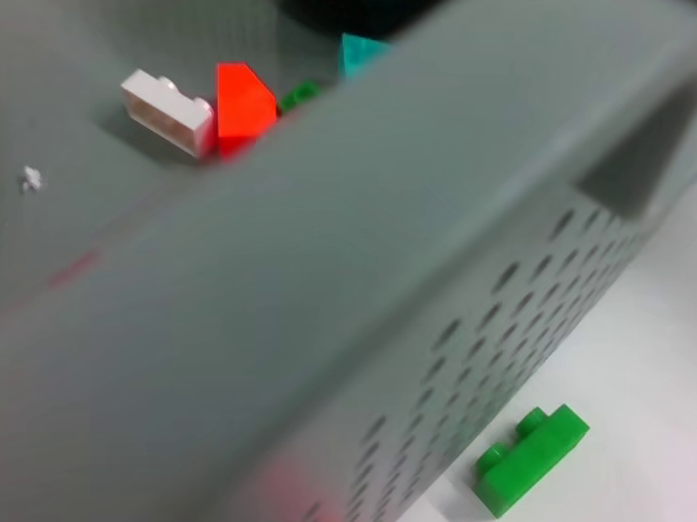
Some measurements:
real distance the spot at [385, 12] to the green block @ [532, 453] ... 16.2 cm
the green block @ [532, 453] distance from viewpoint ... 21.0 cm
measured distance the spot at [89, 49] to the spot at [117, 214] ... 7.5 cm
the spot at [428, 520] depth value ... 21.3 cm
the spot at [10, 141] distance from the spot at [428, 520] ... 18.3 cm
sensor-to-spot at [240, 141] distance ... 25.0 cm
range to the spot at [117, 214] ... 25.2 cm
the spot at [89, 49] observed depth ... 28.7 cm
